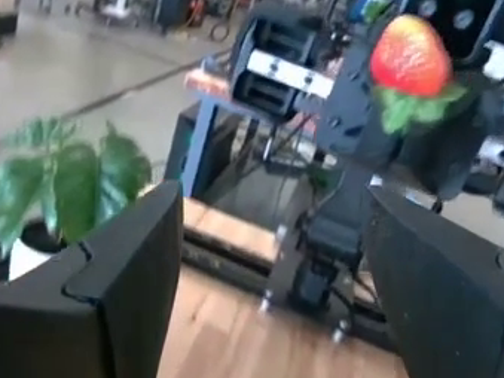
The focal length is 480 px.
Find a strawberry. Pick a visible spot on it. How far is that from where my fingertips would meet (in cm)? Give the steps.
Where the fingertips would meet: pixel (275, 213), depth ≈ 11.0 cm
Strawberry: pixel (411, 64), depth ≈ 14.6 cm
Forward = object depth - fingertip depth = 14.6 - 11.0 = 3.6 cm
Right of the fingertips ≈ 4.5 cm
Down from the fingertips ≈ -3.9 cm
Straight-line distance = sqrt(forward^2 + right^2 + down^2) = sqrt(3.6^2 + 4.5^2 + (-3.9)^2) = 7.0 cm
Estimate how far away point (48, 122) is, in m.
0.531
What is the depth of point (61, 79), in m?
3.885
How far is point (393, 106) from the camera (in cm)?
15.1
